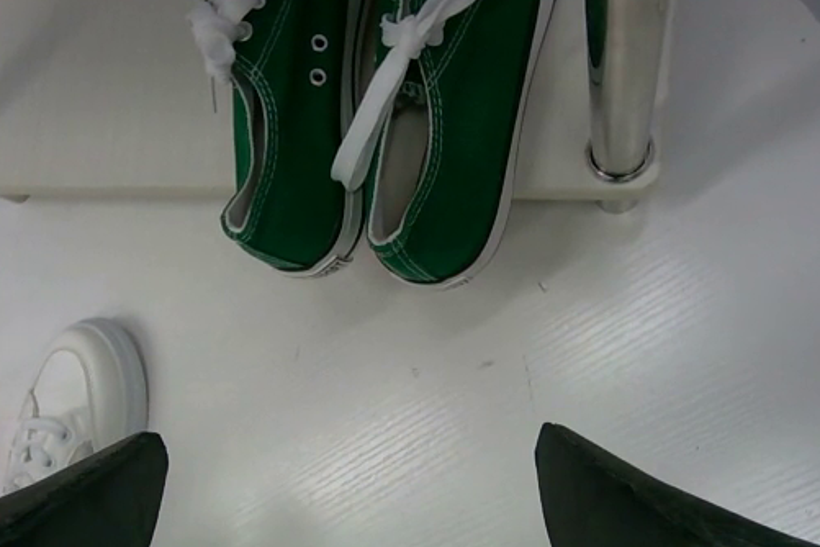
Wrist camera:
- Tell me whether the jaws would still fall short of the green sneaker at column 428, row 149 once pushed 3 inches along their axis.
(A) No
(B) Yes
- (B) Yes
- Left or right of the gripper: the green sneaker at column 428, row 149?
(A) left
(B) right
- (B) right
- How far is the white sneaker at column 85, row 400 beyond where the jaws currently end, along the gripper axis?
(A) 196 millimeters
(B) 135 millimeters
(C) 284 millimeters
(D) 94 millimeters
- (A) 196 millimeters
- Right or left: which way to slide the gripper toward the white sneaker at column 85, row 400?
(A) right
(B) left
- (B) left
